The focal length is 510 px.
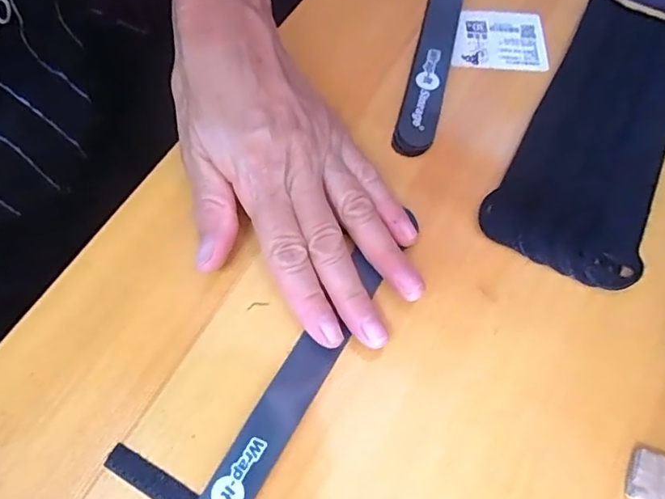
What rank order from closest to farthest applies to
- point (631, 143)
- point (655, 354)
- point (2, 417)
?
point (2, 417)
point (655, 354)
point (631, 143)

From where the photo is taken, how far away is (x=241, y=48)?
0.243 meters

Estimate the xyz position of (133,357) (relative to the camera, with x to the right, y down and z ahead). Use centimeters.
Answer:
(-9.0, 4.9, 21.9)

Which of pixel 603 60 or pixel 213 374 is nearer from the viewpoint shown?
pixel 213 374

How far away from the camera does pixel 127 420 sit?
8.07 inches

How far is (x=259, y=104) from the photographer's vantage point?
237 mm

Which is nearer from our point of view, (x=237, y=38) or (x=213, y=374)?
(x=213, y=374)

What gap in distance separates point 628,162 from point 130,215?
0.257m

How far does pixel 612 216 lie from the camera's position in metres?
0.261

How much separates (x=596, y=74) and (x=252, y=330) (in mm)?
238

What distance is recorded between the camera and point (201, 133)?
235 millimetres

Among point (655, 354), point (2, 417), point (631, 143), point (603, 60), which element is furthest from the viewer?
point (603, 60)

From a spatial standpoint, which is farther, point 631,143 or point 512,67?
point 512,67

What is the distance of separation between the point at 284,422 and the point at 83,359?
0.093m

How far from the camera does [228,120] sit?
0.767ft

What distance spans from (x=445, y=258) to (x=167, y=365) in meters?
0.140

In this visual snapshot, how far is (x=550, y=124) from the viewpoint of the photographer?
0.283 meters

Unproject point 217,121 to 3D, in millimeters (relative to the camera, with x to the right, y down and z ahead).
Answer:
(-53, -56, 234)

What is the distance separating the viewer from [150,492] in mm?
192

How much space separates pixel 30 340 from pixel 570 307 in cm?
24.9

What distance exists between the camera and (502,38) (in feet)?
1.098

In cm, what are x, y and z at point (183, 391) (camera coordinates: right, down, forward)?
(-6.6, 6.2, 21.3)

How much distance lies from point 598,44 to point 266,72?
0.203 metres
